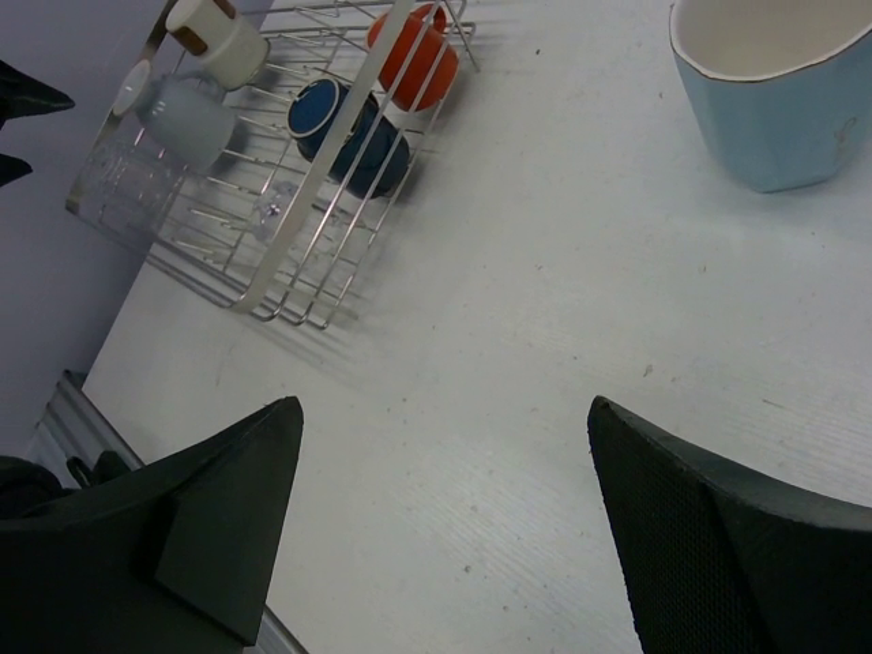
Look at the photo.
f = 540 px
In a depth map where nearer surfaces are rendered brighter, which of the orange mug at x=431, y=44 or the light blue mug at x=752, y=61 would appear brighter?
The light blue mug
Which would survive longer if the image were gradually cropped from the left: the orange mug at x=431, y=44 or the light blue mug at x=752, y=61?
The light blue mug
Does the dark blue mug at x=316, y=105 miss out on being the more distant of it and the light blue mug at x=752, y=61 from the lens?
No
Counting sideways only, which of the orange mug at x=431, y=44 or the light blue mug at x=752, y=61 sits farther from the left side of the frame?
The light blue mug
